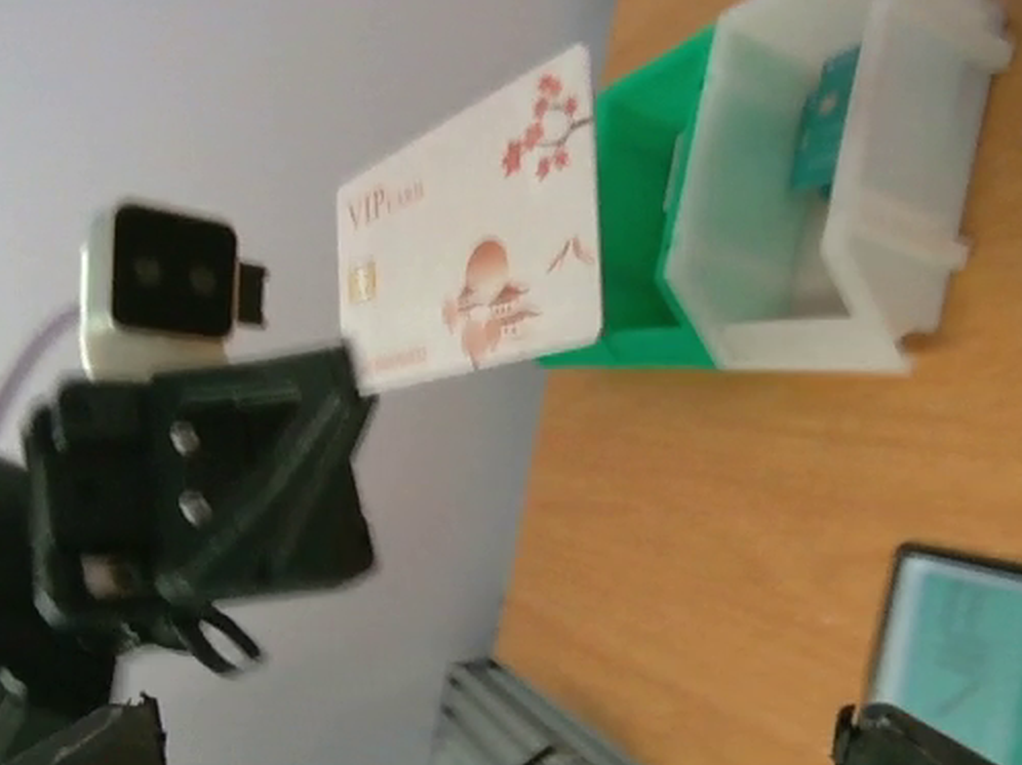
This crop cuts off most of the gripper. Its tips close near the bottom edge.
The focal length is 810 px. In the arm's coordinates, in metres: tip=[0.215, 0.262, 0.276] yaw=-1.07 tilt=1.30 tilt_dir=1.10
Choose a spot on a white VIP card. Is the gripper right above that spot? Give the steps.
White VIP card: pixel (468, 232)
Where the gripper would land: right of the image
Offset right in the image ≈ -0.025 m
Offset up in the image ≈ 0.103 m
Image right, in the arm's axes = (cos(yaw), sin(yaw)) = (cos(-1.07), sin(-1.07)) = (0.480, -0.877)
Image up, in the arm's axes = (-sin(yaw), cos(yaw)) = (0.877, 0.480)
Move = offset right × image right + offset up × image up = -0.025 × (0.480, -0.877) + 0.103 × (0.877, 0.480) = (0.078, 0.071) m
Target = tip + move = (0.215, 0.262) + (0.078, 0.071) = (0.293, 0.333) m
Distance to move = √(0.078² + 0.071²) = 0.105 m
Lined up (within 0.02 m)? 0.105 ≥ 0.02, so no
